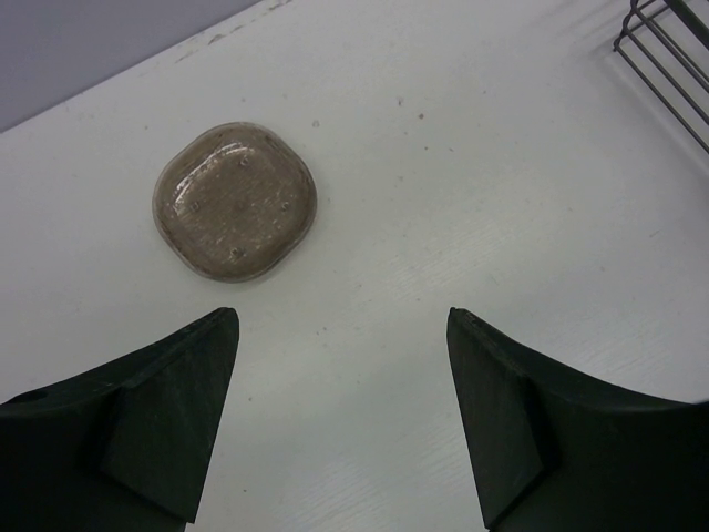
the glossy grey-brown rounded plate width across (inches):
6
